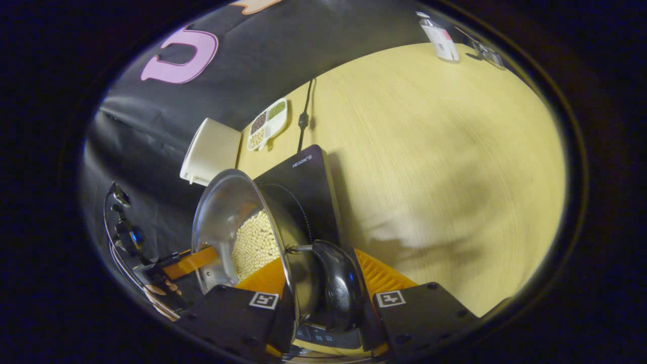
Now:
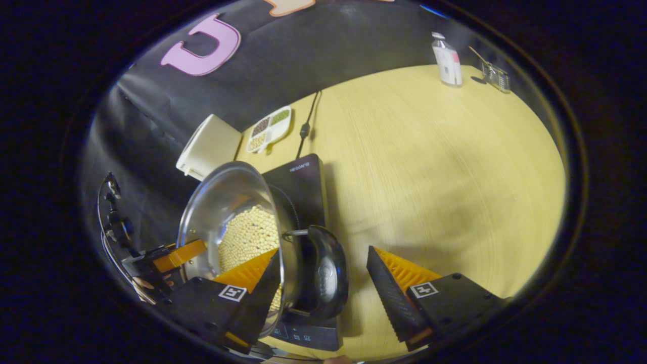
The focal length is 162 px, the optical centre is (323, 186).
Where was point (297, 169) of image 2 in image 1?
[299, 163]
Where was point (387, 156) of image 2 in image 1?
[396, 139]
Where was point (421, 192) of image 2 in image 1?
[438, 176]
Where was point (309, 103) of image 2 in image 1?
[304, 92]
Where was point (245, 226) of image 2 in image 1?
[255, 233]
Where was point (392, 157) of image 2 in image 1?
[401, 139]
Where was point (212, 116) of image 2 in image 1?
[207, 120]
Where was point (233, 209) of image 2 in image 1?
[239, 216]
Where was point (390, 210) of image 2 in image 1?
[406, 198]
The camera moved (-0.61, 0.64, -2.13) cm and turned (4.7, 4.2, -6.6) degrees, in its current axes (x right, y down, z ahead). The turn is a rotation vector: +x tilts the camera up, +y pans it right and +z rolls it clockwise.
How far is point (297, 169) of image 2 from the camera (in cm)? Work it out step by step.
In image 1: (299, 163)
Lens distortion: small
With the camera's turn undone = (299, 163) rotated by (-4.7, -4.2, 6.6) degrees = (289, 173)
Disparity in x = 289 − 297 = -8 px, too small to triangulate
Depth ≈ 24.3 cm
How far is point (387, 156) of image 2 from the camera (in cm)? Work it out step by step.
In image 1: (396, 139)
Lens distortion: too large to triangulate
Depth ≈ 24.3 cm
